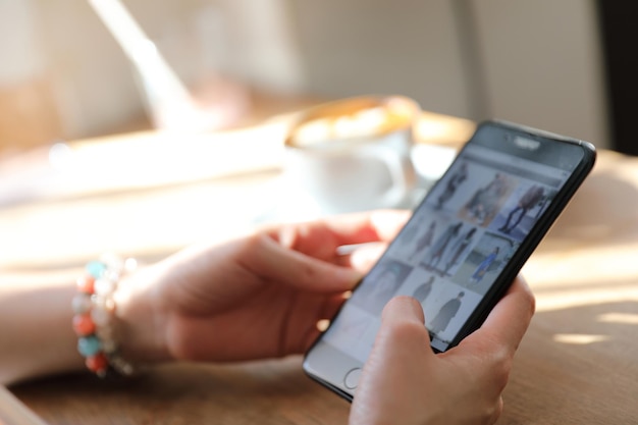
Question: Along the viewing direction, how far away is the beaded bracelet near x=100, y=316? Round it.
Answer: 0.65 m

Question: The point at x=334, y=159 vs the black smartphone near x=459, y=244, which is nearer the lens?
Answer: The black smartphone near x=459, y=244

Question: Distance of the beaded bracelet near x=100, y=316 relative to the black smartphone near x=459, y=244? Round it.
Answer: 0.19 m

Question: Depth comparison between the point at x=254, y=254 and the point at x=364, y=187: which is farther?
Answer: The point at x=364, y=187

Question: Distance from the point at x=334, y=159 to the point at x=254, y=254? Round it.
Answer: 0.14 m

